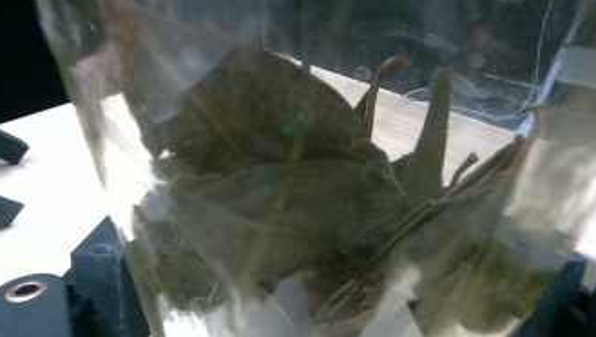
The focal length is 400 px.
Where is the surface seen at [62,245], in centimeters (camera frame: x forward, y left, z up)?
(27.3, 17.2, -5.6)

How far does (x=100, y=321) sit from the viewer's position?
6.9cm

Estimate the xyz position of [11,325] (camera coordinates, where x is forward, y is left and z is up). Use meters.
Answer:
(0.054, 0.042, -0.023)

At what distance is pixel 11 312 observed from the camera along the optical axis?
5.7 cm

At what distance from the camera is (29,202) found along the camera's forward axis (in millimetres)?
309

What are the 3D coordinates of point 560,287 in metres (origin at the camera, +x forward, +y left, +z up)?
(0.074, -0.048, -0.022)

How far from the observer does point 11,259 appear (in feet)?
0.845

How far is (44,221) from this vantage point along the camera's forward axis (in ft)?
0.955

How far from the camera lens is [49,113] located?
0.437m

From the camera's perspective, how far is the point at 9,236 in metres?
0.276

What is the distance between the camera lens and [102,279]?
0.222ft

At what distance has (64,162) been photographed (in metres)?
0.358
